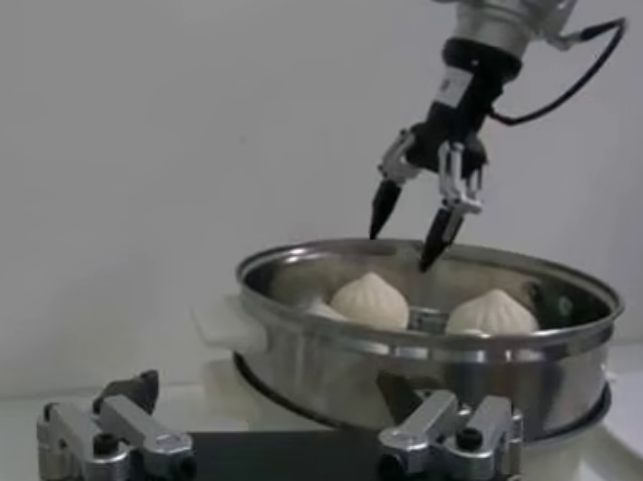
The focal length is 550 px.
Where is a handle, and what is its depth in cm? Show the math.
Location: (227, 328)
Opposite edges: (201, 338), (254, 319)
Apparent span = √((254 - 201)² + (338 - 319)²) = 56 px
True span ≈ 4.2 cm
Distance from the camera = focal length × true span / apparent span = 550 × 4.2 / 56 = 41.2 cm
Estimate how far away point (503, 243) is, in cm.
80.3
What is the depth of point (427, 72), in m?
0.72
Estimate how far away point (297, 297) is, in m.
0.53
